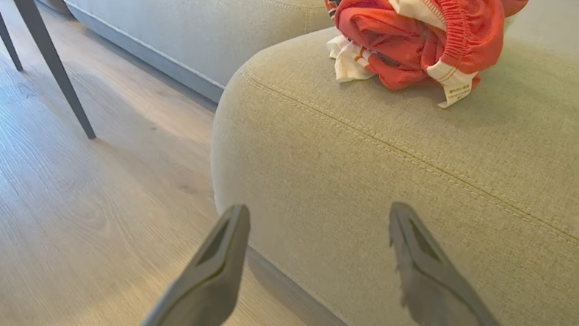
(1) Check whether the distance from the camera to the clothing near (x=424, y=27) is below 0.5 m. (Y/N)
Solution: Y
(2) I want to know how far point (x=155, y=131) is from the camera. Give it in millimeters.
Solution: The depth is 881 mm.
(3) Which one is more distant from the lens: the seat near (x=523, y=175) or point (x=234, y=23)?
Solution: Farther: point (x=234, y=23)
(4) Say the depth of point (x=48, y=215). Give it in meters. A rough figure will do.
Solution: That's 0.66 m.
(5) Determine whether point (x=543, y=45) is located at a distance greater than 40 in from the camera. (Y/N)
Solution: N
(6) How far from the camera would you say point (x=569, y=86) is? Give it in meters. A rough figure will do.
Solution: Around 0.34 m.
